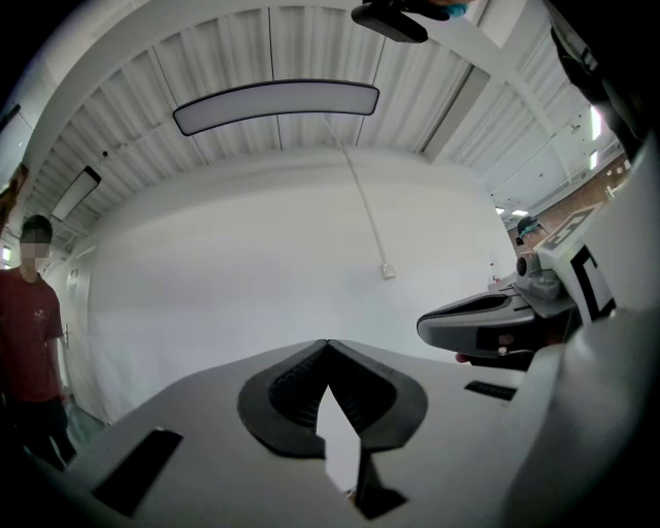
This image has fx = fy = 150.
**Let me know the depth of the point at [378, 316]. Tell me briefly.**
I'd estimate 27.9 in.

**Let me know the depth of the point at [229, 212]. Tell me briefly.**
The camera is 30.0 in from the point at [229, 212].

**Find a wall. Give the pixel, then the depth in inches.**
[258, 258], 28.4 in

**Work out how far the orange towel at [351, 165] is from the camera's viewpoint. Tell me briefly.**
I'd need a view that shows the orange towel, and this one doesn't.

